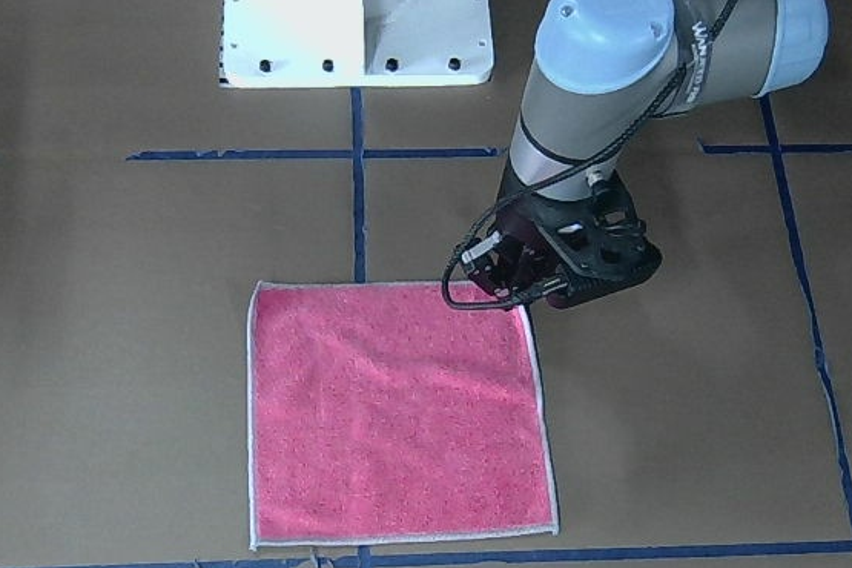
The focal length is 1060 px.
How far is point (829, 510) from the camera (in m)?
0.875
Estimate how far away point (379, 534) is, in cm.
83.9
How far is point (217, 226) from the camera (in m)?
0.961
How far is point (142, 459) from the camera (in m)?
0.861
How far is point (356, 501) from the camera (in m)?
0.848
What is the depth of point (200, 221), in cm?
95.9
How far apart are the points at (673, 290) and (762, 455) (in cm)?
17.3
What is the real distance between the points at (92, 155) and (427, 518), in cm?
47.0
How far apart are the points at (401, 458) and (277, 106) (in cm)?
38.5
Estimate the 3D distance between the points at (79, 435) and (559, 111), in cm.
46.6
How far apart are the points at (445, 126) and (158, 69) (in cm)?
28.3
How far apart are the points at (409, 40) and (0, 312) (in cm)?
46.2
